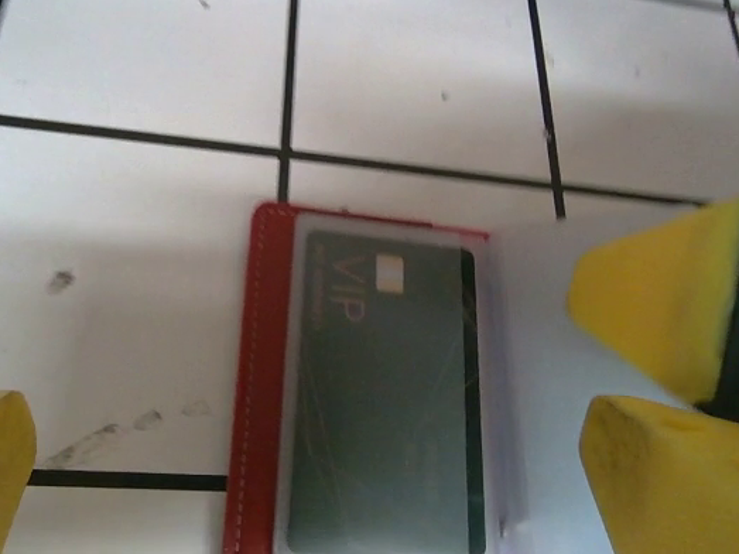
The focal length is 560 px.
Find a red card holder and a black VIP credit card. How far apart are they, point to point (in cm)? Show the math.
Red card holder: pixel (266, 305), depth ≈ 16.7 cm
Black VIP credit card: pixel (385, 476), depth ≈ 15.6 cm
Offset across the image ≈ 5.7 cm
Depth offset = 16.7 − 15.6 = 1.1 cm
Total distance = √(offset across the image² + depth offset²) = √(5.7² + 1.1²) = 5.8 cm
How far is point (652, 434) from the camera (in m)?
0.078
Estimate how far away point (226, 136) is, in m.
0.185
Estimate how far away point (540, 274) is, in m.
0.188
